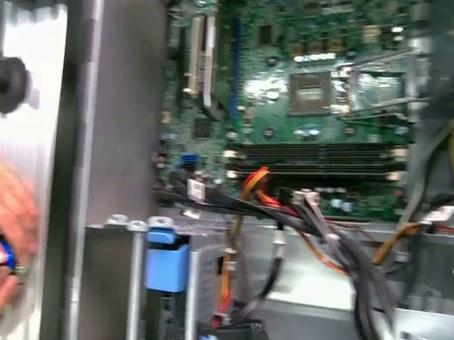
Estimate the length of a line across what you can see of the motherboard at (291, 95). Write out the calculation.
Actual size ≈ 24.6 cm
Edges: (166, 85), (415, 105)
Size in pixels = sqrt((415 - 166)^2 + (105 - 85)^2) = 250 px
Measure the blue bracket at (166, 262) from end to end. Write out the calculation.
Actual size ≈ 4.1 cm
Edges: (166, 291), (168, 228)
Size in pixels = sqrt((168 - 166)^2 + (291 - 228)^2) = 63 px
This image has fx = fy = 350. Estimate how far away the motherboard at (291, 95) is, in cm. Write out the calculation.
Distance = focal length * actual size / size in pixels = 350 * 24.6 / 250 = 34.4 cm
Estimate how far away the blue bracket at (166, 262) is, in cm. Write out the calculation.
Distance = focal length * actual size / size in pixels = 350 * 4.1 / 63 = 22.8 cm
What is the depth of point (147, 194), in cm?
36.6
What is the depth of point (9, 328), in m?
0.47
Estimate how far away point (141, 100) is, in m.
0.35
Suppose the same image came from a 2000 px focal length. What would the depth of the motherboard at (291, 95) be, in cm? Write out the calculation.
Distance = focal length * actual size / size in pixels = 2000 * 24.6 / 250 = 196.8 cm
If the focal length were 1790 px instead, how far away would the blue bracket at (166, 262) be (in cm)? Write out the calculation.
Distance = focal length * actual size / size in pixels = 1790 * 4.1 / 63 = 116.5 cm
